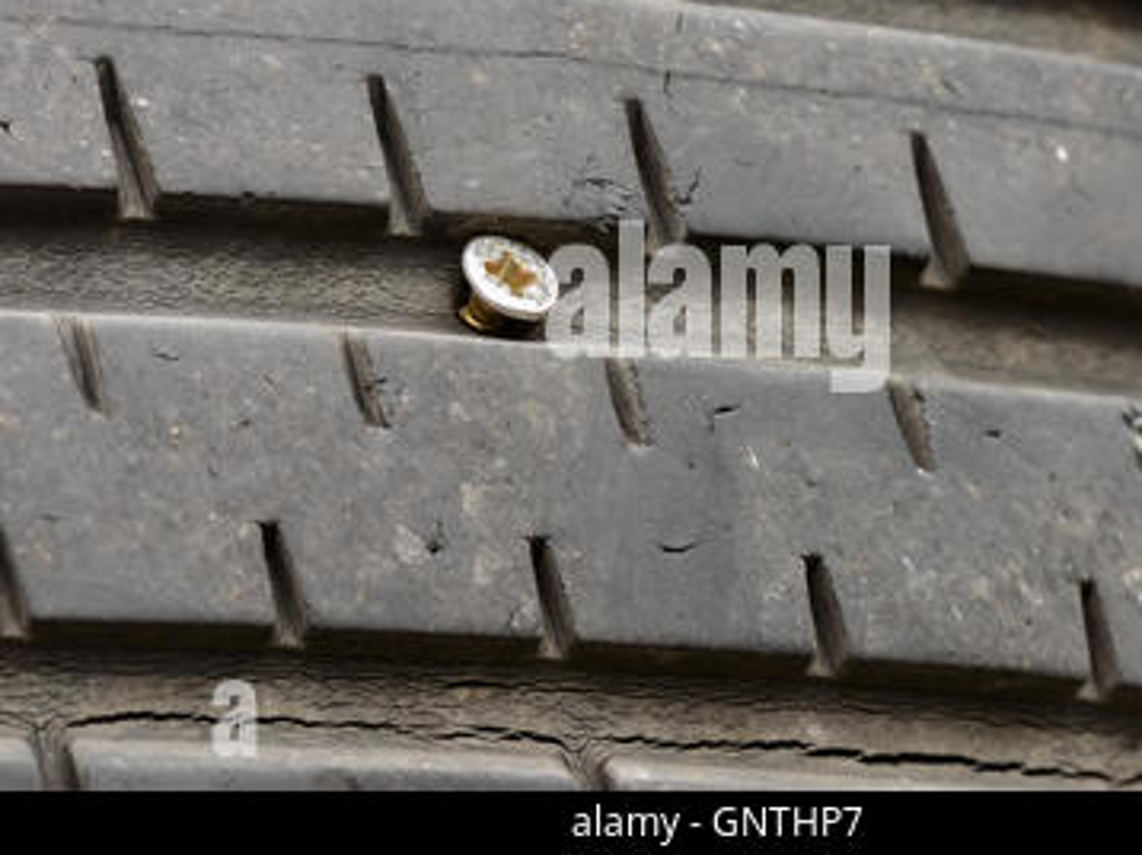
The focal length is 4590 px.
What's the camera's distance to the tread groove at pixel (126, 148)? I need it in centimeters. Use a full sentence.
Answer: The z-distance from the camera to the tread groove at pixel (126, 148) is 38.5 centimeters.
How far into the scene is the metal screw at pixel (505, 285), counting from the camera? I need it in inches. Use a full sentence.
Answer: The distance between the lens and the metal screw at pixel (505, 285) is 15.3 inches.
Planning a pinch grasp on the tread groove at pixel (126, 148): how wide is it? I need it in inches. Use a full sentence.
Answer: The true width of the tread groove at pixel (126, 148) is 0.1 inches.
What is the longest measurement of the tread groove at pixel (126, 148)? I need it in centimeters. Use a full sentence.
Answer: Taking its longest dimension, the tread groove at pixel (126, 148) measures about 1.4 centimeters.
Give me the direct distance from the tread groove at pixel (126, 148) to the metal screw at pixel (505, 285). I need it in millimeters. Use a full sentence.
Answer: The distance of the tread groove at pixel (126, 148) from the metal screw at pixel (505, 285) is about 34 millimeters.
